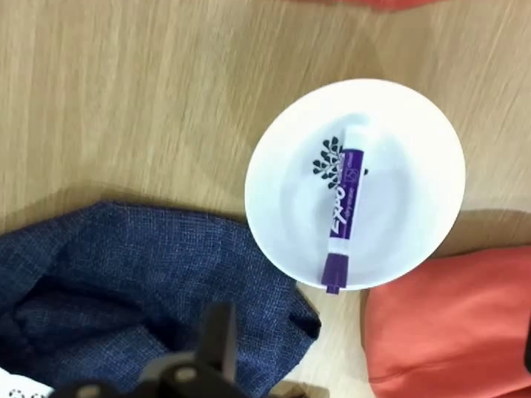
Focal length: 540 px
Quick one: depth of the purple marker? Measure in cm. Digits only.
36.6

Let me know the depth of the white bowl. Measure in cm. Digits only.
39.3

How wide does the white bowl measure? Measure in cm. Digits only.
14.5

